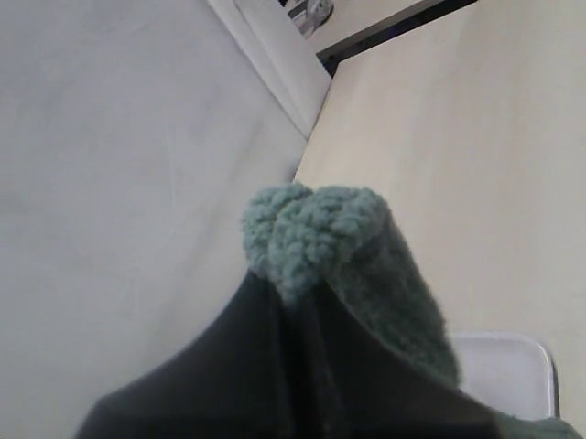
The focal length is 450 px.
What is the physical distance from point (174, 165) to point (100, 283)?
0.648 ft

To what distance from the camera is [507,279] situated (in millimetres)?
458

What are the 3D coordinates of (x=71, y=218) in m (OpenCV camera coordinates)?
(-0.261, 0.023, 0.541)

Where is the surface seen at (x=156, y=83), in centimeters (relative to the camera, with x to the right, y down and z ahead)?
(-19.8, -16.9, 66.3)

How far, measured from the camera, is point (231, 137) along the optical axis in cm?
76.4

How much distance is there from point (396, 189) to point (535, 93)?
8.31 inches

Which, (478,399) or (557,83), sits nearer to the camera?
(478,399)

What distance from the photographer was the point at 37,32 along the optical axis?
1.783 ft

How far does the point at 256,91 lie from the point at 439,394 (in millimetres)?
806

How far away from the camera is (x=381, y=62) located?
2.920 feet

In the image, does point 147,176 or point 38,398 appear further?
point 147,176

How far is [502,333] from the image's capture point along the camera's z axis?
1.404 ft

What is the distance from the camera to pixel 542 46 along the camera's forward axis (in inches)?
24.74

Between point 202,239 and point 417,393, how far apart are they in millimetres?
642

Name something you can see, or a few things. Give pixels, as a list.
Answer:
- green scarf [320,234]

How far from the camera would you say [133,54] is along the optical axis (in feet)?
2.106

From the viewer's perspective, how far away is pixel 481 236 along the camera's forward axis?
508mm
